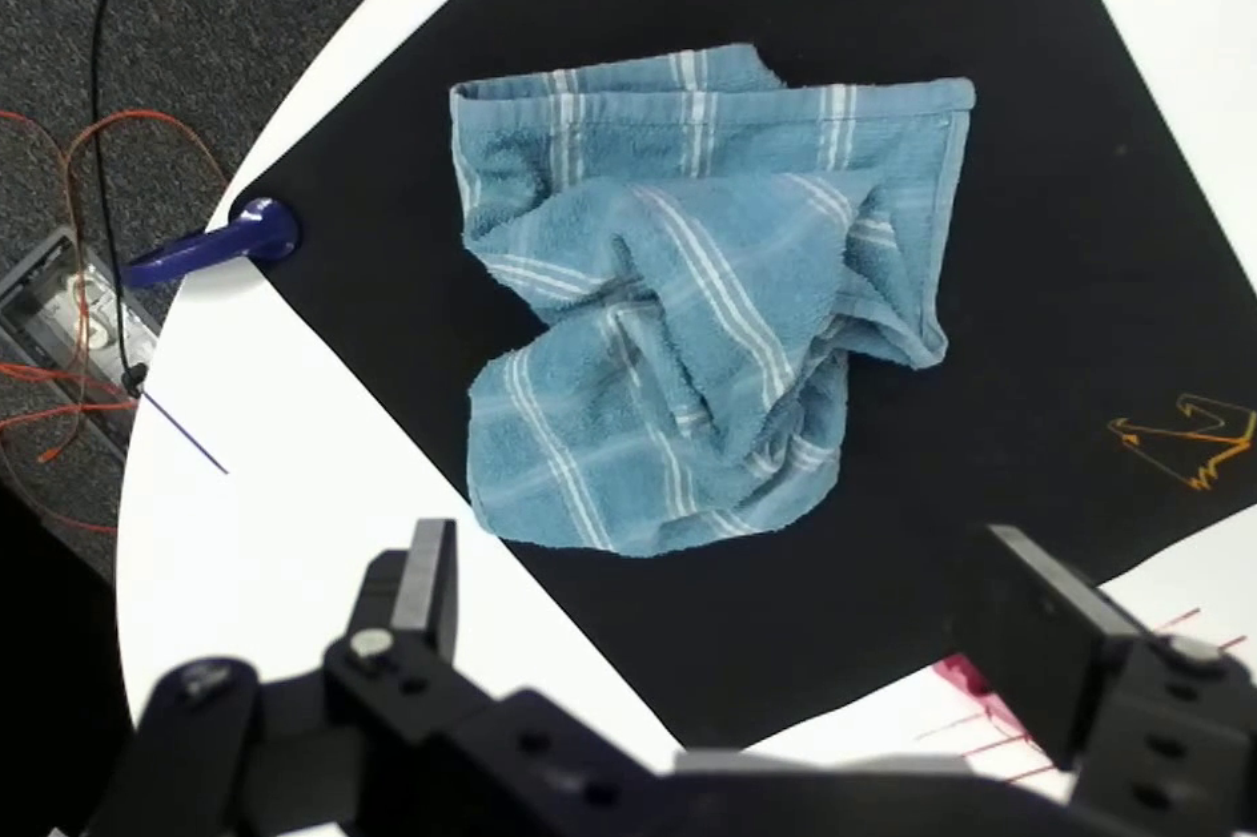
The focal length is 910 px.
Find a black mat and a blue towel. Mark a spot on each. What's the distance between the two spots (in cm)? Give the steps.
Black mat: at (1071, 270), depth: about 41.7 cm
Blue towel: at (697, 310), depth: about 37.1 cm
Difference across the image: about 18.2 cm
Depth difference = 41.7 - 37.1 = 4.6 cm
Total distance = sqrt(difference across the image^2 + depth difference^2) = sqrt(18.2^2 + 4.6^2) = 18.8 cm
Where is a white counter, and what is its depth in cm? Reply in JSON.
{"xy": [312, 494], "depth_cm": 52.2}
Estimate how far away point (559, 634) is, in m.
0.539
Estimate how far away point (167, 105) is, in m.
1.173
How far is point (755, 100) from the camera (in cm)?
39.9
